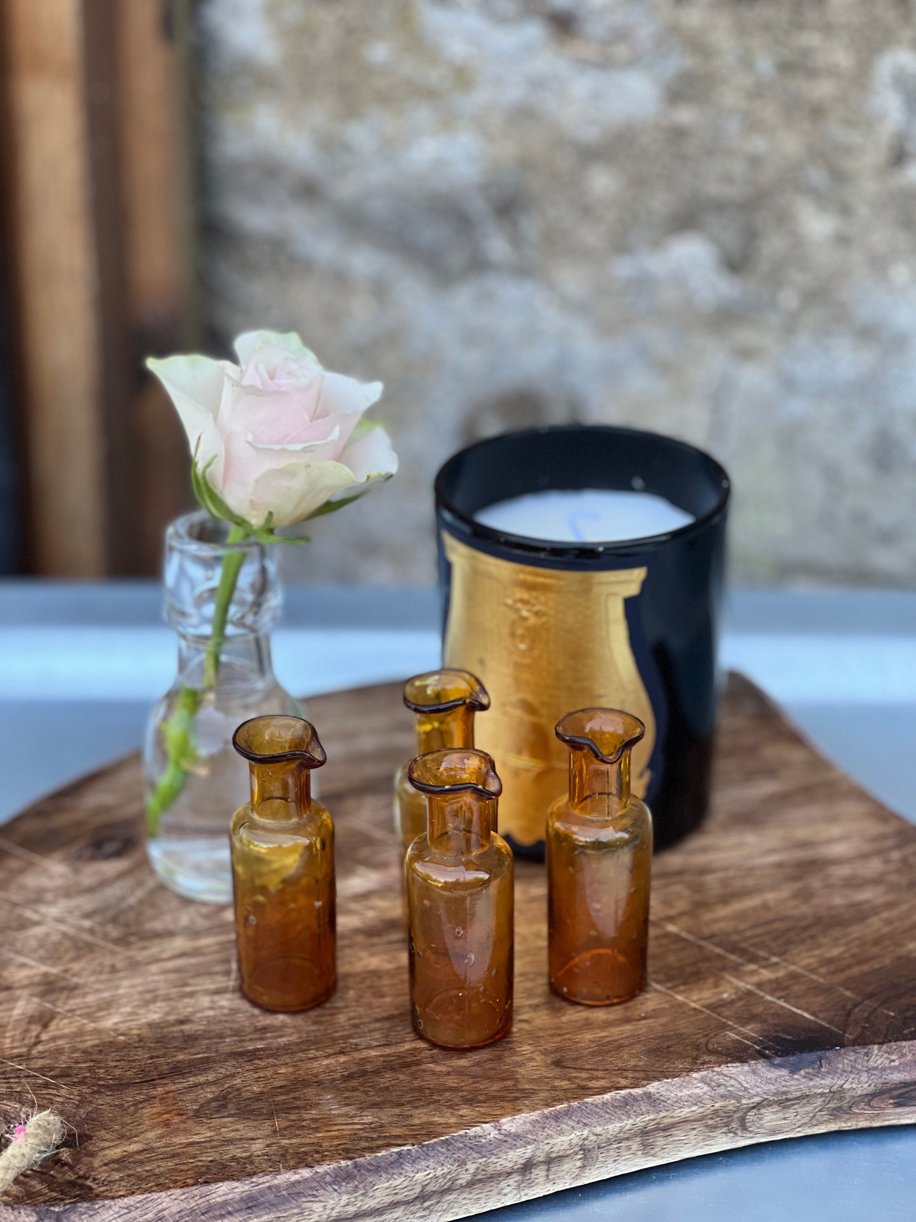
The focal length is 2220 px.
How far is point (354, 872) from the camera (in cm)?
68.8
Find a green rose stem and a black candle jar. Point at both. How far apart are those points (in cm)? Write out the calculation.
Green rose stem: pixel (196, 697), depth ≈ 66.6 cm
Black candle jar: pixel (585, 616), depth ≈ 63.9 cm
Offset across the image ≈ 11.8 cm
Depth offset = 66.6 − 63.9 = 2.7 cm
Distance = √(offset across the image² + depth offset²) = √(11.8² + 2.7²) = 12.1 cm
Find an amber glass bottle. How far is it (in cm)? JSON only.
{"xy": [283, 870], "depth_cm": 61.7}
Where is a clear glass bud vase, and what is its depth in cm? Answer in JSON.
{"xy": [209, 702], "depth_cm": 66.8}
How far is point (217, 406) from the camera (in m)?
0.615
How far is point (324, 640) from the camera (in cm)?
87.4
